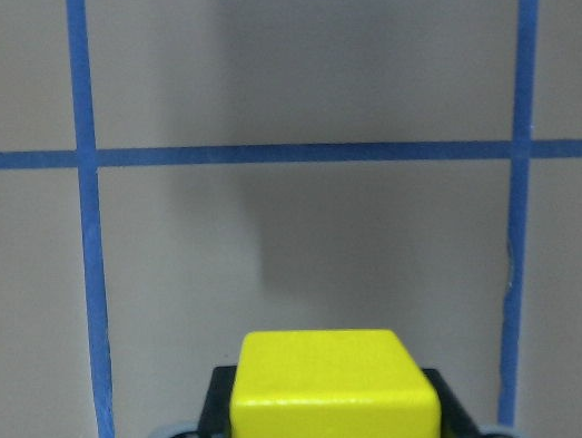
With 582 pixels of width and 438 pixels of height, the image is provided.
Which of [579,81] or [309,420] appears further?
[579,81]

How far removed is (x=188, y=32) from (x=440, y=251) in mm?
187

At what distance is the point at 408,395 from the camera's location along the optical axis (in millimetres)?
131

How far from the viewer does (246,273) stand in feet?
0.997

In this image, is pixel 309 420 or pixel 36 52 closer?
pixel 309 420

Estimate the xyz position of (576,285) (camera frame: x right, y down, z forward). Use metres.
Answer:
(0.164, 0.038, 0.301)

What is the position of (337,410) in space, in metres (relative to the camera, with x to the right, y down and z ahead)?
(0.012, 0.048, 0.129)

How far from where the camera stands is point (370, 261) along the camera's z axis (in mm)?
301

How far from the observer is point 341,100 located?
290 mm

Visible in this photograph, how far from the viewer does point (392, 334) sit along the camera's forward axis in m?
0.171

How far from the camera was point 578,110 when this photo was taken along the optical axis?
0.946 feet

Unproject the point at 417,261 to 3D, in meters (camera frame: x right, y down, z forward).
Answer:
(0.073, 0.024, 0.301)

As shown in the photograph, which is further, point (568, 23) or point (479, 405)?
point (479, 405)

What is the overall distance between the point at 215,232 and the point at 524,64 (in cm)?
19.4

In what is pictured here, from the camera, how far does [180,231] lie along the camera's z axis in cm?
30.1

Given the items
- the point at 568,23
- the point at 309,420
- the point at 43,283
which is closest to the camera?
the point at 309,420

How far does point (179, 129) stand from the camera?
29.4 cm

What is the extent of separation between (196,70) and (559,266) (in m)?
0.234

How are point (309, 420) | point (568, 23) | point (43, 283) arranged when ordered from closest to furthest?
point (309, 420), point (568, 23), point (43, 283)

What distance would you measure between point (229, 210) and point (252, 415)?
18.1cm

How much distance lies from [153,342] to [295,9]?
0.208m

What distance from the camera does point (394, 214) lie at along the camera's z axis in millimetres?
297

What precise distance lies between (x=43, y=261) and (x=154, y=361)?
88mm
